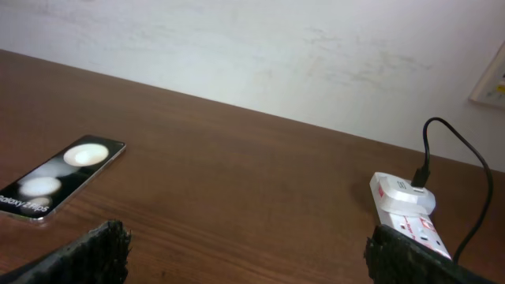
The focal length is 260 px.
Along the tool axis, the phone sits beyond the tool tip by 16 centimeters.
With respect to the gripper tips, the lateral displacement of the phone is 25 centimeters to the left.
